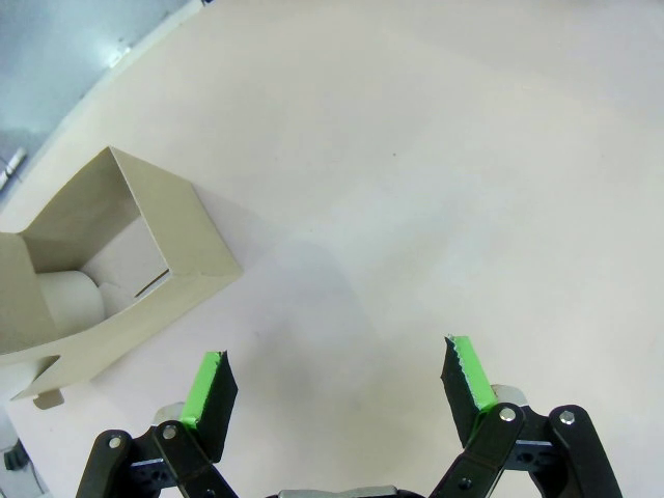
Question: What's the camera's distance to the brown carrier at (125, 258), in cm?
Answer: It's about 26.9 cm away.

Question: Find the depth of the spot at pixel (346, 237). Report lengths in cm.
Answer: Roughly 24.6 cm from the viewpoint.

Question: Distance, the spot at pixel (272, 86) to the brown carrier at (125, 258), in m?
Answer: Just about 0.177 m.

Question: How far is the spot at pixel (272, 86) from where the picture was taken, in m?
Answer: Its depth is about 0.262 m.

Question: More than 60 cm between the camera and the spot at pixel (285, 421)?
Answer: no

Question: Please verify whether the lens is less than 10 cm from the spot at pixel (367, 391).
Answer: no

